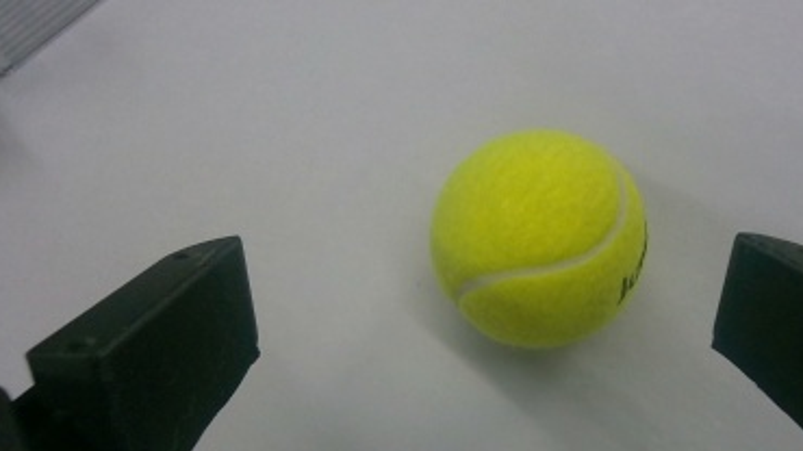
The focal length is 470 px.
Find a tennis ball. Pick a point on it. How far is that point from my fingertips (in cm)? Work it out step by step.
Where the fingertips would meet: at (487, 287), depth ≈ 11.2 cm
Tennis ball: at (539, 220), depth ≈ 11.7 cm
Ahead = object depth − fingertip depth = 11.7 − 11.2 = 0.5 cm
Right of the fingertips ≈ 1.3 cm
Down from the fingertips ≈ -1.6 cm
Distance = √(ahead² + right² + down²) = √(0.5² + 1.3² + (-1.6)²) = 2.1 cm
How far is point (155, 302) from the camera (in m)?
0.064
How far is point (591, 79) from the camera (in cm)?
21.1
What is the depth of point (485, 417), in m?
0.162
